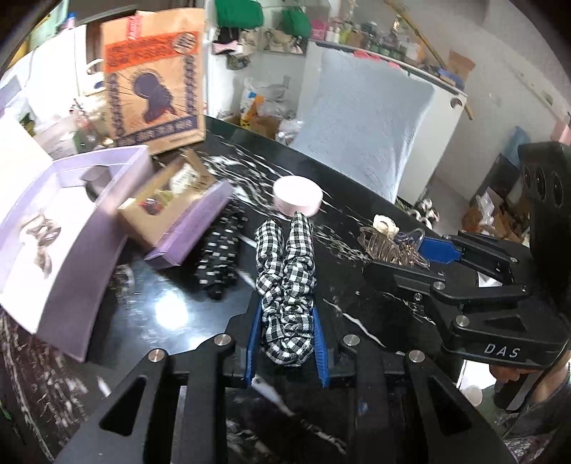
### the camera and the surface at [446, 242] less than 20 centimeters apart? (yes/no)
Yes

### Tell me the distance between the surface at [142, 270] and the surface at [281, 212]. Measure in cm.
15.1 centimeters

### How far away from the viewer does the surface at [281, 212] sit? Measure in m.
0.231 meters

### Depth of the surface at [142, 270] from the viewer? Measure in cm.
16.5 centimeters

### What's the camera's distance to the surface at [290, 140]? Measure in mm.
1503 millimeters

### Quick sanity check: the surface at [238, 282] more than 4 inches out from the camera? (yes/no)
Yes

